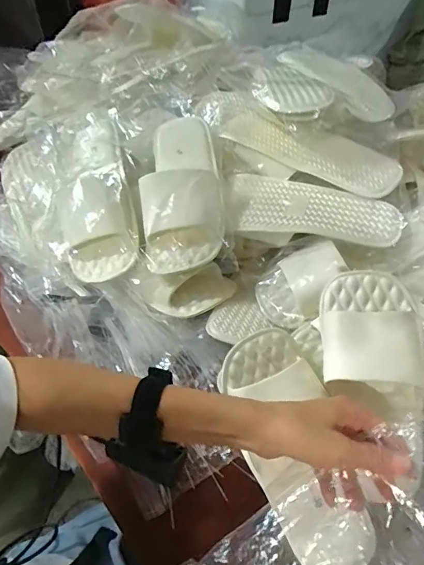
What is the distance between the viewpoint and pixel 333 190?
561 mm

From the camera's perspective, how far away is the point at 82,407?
0.33 metres

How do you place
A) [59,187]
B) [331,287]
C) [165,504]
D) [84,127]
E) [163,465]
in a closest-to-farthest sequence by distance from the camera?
[163,465]
[165,504]
[331,287]
[59,187]
[84,127]

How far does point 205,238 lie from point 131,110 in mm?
269

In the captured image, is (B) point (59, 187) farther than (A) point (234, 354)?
Yes

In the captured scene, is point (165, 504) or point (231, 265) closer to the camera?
point (165, 504)

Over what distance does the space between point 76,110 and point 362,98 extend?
1.661ft

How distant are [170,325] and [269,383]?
0.521 ft

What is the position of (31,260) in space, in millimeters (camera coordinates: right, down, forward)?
(-265, -32, 621)

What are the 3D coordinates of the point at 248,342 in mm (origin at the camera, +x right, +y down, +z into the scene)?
(40, 66, 445)

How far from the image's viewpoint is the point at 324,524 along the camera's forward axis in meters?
0.33

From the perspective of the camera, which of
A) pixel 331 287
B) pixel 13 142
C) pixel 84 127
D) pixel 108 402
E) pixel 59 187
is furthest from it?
pixel 13 142

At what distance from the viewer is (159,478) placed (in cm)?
37.0

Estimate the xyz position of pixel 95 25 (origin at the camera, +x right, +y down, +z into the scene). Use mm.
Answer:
(-226, -502, 832)

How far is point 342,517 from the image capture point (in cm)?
32.5

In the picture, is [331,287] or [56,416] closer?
[56,416]

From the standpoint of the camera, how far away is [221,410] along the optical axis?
31.9 centimetres

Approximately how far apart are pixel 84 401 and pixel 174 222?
0.890ft

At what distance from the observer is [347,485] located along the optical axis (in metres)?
0.33

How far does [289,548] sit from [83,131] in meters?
0.61

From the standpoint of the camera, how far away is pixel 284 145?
606 mm

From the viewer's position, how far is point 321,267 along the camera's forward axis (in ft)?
1.57

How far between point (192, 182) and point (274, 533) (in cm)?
40.0
